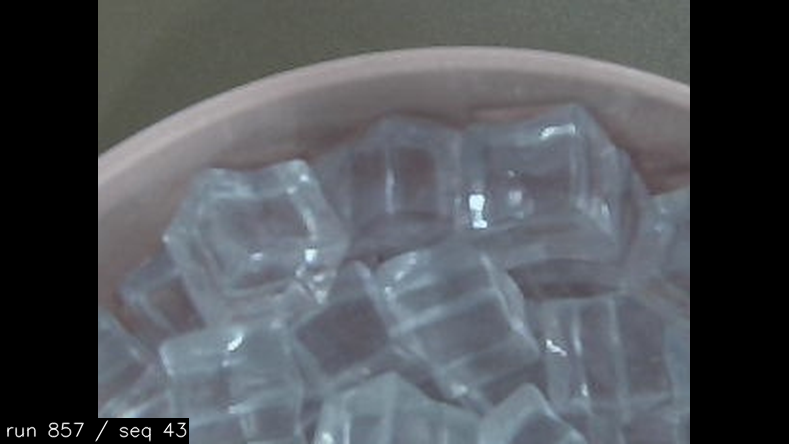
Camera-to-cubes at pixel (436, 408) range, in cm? 16.4
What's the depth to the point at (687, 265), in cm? 15.9
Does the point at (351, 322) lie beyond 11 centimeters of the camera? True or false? true
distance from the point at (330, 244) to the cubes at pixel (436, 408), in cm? 3.6
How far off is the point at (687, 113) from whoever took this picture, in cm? 14.8
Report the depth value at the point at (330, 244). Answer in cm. 16.3
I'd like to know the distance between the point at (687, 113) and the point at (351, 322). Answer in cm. 7.0
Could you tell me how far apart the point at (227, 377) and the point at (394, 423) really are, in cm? 3.2
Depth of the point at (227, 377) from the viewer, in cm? 16.3
